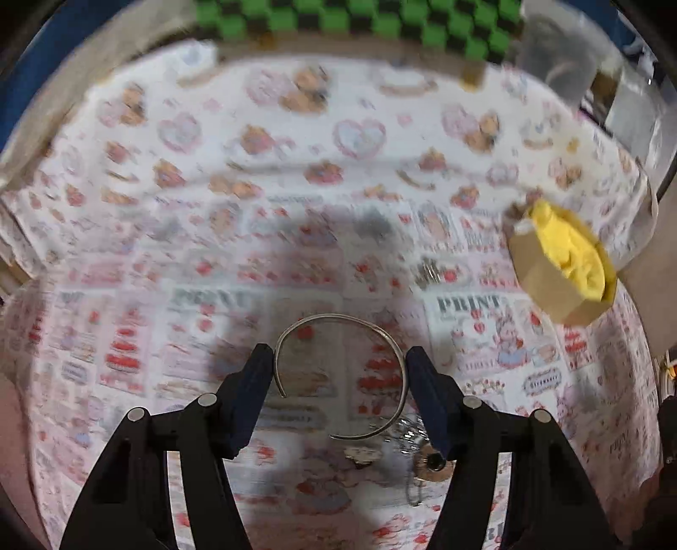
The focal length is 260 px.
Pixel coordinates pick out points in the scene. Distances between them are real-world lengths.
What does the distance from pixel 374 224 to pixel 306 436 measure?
0.470ft

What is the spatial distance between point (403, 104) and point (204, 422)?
0.668 feet

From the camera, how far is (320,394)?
11.9 centimetres

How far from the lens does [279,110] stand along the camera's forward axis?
0.147m

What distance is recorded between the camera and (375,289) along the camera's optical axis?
0.505 ft

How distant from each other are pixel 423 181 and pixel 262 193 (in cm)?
13.7

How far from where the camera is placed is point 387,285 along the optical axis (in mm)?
156

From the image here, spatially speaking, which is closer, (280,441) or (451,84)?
(280,441)

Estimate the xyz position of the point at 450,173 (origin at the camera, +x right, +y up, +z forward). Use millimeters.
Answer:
(99, 96, 198)

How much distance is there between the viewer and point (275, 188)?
197 mm

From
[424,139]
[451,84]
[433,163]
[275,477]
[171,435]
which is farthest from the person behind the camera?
[433,163]

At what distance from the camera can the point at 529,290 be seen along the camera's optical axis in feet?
0.520

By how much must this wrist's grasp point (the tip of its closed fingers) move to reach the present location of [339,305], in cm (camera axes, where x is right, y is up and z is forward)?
(0.1, 2.2, 1.6)

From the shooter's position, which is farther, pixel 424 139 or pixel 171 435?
pixel 424 139

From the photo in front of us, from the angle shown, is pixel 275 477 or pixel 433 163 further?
pixel 433 163

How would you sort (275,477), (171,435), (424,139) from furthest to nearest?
(424,139) > (275,477) > (171,435)

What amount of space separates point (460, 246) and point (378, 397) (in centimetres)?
12.5

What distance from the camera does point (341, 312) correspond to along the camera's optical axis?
0.144 meters

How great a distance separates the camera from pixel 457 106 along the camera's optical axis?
14.2cm

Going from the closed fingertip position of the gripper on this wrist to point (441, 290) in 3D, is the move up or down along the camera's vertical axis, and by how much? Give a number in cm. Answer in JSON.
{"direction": "up", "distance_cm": 3.0}

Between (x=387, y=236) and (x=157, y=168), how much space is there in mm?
202

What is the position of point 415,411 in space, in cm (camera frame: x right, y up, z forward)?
(3.9, -6.5, 11.5)

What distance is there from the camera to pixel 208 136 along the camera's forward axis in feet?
0.507

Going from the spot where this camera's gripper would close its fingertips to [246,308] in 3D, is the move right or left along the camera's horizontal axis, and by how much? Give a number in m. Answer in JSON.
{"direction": "left", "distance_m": 0.050}

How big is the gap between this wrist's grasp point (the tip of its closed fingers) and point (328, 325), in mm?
15

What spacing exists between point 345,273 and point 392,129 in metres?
0.112

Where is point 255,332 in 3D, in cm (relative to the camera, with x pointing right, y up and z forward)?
(-4.3, -2.7, 13.3)
